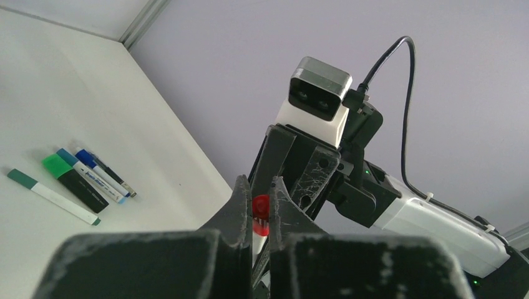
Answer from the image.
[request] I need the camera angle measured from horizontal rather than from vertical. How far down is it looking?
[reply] 19 degrees
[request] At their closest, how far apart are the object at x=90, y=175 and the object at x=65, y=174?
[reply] 1.7 centimeters
